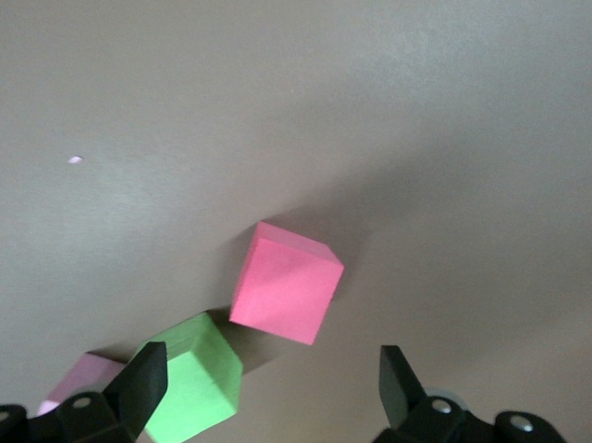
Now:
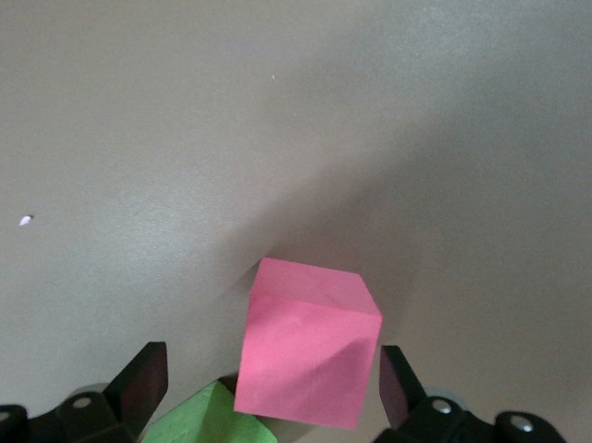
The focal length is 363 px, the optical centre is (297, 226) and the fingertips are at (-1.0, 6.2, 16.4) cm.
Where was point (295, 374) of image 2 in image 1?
[278, 298]
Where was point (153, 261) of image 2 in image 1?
[172, 210]
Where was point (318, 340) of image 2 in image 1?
[298, 276]
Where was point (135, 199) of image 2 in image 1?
[169, 159]
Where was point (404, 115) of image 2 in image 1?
[377, 137]
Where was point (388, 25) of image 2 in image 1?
[377, 74]
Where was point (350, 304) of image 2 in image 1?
[323, 256]
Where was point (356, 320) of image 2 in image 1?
[326, 266]
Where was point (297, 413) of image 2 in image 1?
[274, 327]
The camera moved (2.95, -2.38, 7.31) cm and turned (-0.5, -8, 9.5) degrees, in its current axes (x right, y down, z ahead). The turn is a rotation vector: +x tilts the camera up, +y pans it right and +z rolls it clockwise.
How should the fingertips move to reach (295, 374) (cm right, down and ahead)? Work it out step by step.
In image 1: (278, 298)
Lens distortion: small
With the camera's turn undone = (278, 298) rotated by (0.5, 8, -9.5) degrees = (340, 293)
Parallax in y = 293 - 374 = -81 px
Pixels from centre = 293 - 226 = 67 px
Depth = (focal length · move down - pixels from centre · move ahead) / parallax = (363 · (-2.38) - 67 · 7.31) / (-81) = (-863.94 - 489.77) / (-81) = -1353.71 / (-81) = 16.7 cm
Right of the camera = (x - centre x) · depth / focal length = (295 - 297) · 16.7 / 363 = -0.1 cm
Down from the camera = (y - centre y) · depth / focal length = (374 - 226) · 16.7 / 363 = 6.8 cm
From the fingertips = (right, down, depth) - fingertips = (-0.1, 6.8, 16.7) - (-1.0, 6.2, 16.4) = (0.9, 0.6, 0.3) cm
Is that point where the fingertips would close? yes
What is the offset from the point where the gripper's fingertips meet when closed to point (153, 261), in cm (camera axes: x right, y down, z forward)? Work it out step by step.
In image 1: (172, 210)
Lens distortion: small
With the camera's turn undone = (172, 210) rotated by (0.5, 8, -9.5) degrees = (225, 223)
Parallax in x = 225 - 153 = 72 px
Pixels from centre = 225 - 297 = -72 px
Depth = (focal length · move right - pixels from centre · move ahead) / parallax = (363 · 2.95 - (-72) · 7.31) / 72 = (1070.85 - (-526.32)) / 72 = 1597.17 / 72 = 22.2 cm
Right of the camera = (x - centre x) · depth / focal length = (153 - 297) · 22.2 / 363 = -8.8 cm
Down from the camera = (y - centre y) · depth / focal length = (261 - 226) · 22.2 / 363 = 2.1 cm
From the fingertips = (right, down, depth) - fingertips = (-8.8, 2.1, 22.2) - (-1.0, 6.2, 16.4) = (-7.8, -4.1, 5.8) cm
Is that point where the fingertips would close? no
